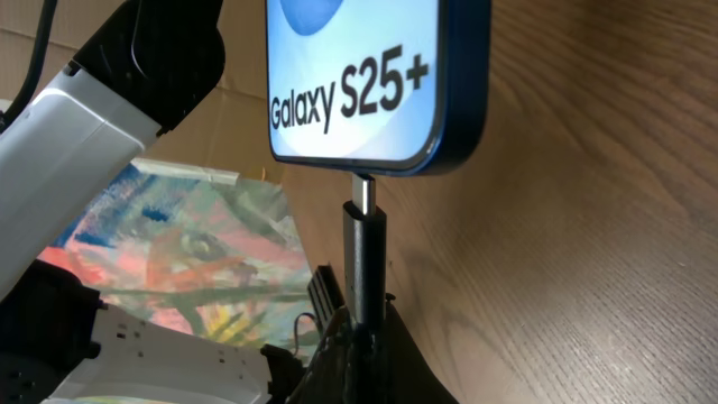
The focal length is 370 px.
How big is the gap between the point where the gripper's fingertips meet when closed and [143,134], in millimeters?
175

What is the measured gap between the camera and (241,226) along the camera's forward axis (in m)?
0.98

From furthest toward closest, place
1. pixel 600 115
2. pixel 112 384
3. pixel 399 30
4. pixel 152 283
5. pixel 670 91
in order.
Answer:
pixel 152 283 > pixel 112 384 > pixel 600 115 > pixel 670 91 > pixel 399 30

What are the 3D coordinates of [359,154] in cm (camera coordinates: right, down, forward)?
(0.1, -0.8, 6.3)

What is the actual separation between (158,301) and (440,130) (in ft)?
3.92

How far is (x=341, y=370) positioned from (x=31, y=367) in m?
0.32

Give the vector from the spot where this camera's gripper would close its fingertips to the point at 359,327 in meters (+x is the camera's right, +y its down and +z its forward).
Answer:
(0.001, -0.007, -0.015)

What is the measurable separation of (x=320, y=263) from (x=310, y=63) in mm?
612

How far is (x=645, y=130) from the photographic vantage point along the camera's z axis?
0.26 meters

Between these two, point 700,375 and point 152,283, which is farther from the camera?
point 152,283

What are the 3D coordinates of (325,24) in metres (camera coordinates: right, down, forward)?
(-0.006, -0.034, 0.071)

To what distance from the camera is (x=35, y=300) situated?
28.5cm

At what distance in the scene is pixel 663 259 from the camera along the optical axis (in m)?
0.24

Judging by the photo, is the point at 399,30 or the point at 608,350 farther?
the point at 608,350

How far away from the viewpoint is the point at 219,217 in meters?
0.94

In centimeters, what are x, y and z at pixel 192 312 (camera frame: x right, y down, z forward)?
(-50.5, 34.7, 112.1)

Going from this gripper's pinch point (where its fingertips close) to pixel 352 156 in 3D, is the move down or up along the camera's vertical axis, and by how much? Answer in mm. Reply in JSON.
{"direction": "up", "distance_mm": 43}

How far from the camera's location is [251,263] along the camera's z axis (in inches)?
42.68

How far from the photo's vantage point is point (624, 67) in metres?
0.28

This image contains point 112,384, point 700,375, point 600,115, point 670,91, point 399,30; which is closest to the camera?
point 399,30

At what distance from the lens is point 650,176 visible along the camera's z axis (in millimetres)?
252

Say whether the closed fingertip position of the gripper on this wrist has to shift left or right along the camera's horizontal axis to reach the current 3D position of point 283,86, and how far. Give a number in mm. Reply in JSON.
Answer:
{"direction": "left", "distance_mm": 18}

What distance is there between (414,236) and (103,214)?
2.448ft

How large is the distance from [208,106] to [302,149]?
74.4 cm

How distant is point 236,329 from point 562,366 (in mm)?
1157

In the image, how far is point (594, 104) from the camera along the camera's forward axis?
0.29 metres

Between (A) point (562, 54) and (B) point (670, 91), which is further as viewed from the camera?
(A) point (562, 54)
